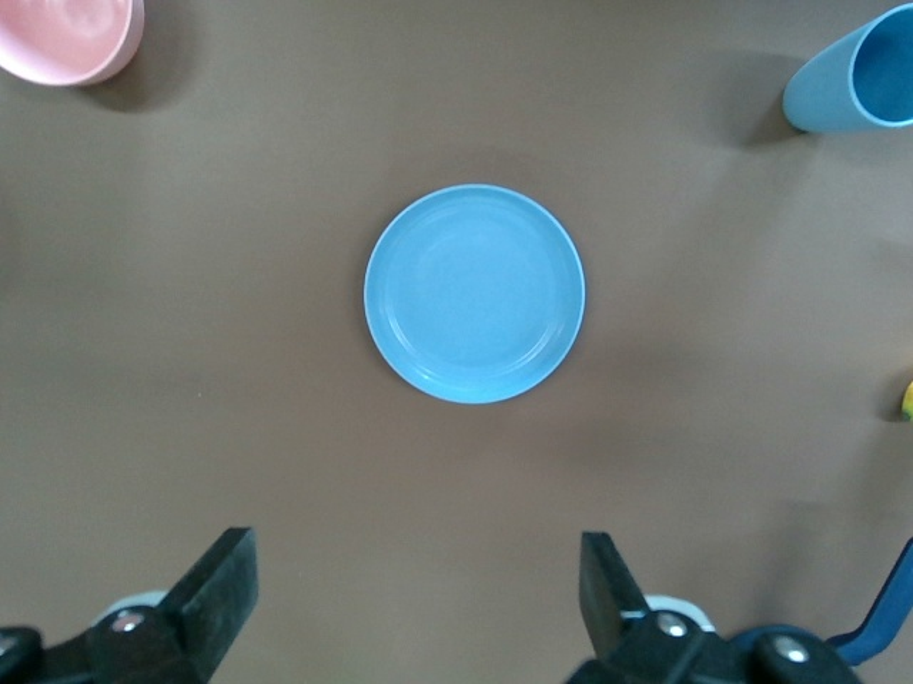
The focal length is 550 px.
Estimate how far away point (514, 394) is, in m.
0.523
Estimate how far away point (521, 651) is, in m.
0.611
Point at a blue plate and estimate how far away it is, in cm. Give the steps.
Pixel: (475, 294)
Edges: (364, 294), (585, 294)
Apparent size = 585 - 364 = 221 px
Real size: about 20.0 cm
Depth = focal length * real size / apparent size = 550 * 20.0 / 221 = 49.8 cm
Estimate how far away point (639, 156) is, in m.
0.489
